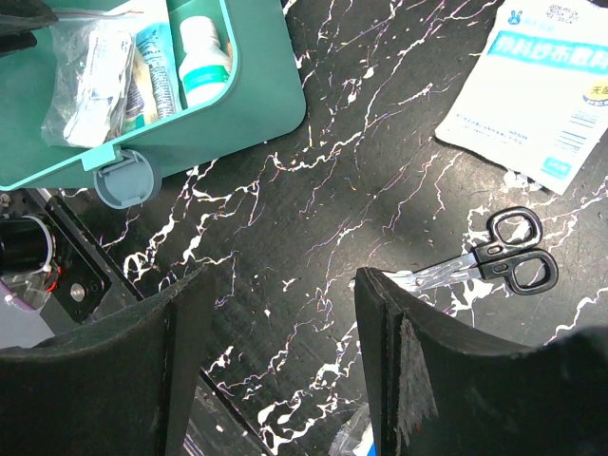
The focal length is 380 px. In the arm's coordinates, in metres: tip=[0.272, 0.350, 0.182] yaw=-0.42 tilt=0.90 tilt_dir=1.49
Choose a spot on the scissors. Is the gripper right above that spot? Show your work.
Scissors: at (497, 258)
Spot straight below the gripper: (367, 244)
Error right in the picture ≈ 0.094 m
Error up in the picture ≈ -0.007 m
Picture right, in the arm's axes = (cos(yaw), sin(yaw)) = (cos(-0.42), sin(-0.42)) = (0.913, -0.408)
Picture up, in the arm's axes = (-sin(yaw), cos(yaw)) = (0.408, 0.913)
Move = error right × picture right + error up × picture up = 0.094 × (0.913, -0.408) + (-0.007) × (0.408, 0.913) = (0.083, -0.045) m
Goal = tip + move = (0.272, 0.350) + (0.083, -0.045) = (0.355, 0.305) m
Distance to move = √(0.083² + (-0.045)²) = 0.094 m
Lined up (within 0.02 m)? 0.094 ≥ 0.02, so no
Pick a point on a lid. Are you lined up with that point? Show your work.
Lid: at (199, 32)
Spot straight below the gripper: (367, 244)
Error right in the picture ≈ -0.124 m
Error up in the picture ≈ 0.166 m
Picture right, in the arm's axes = (cos(yaw), sin(yaw)) = (cos(-0.42), sin(-0.42)) = (0.913, -0.408)
Picture up, in the arm's axes = (-sin(yaw), cos(yaw)) = (0.408, 0.913)
Move = error right × picture right + error up × picture up = -0.124 × (0.913, -0.408) + 0.166 × (0.408, 0.913) = (-0.045, 0.202) m
Goal = tip + move = (0.272, 0.350) + (-0.045, 0.202) = (0.227, 0.552) m
Distance to move = √((-0.045)² + 0.202²) = 0.207 m
Lined up (within 0.02 m)? 0.207 ≥ 0.02, so no
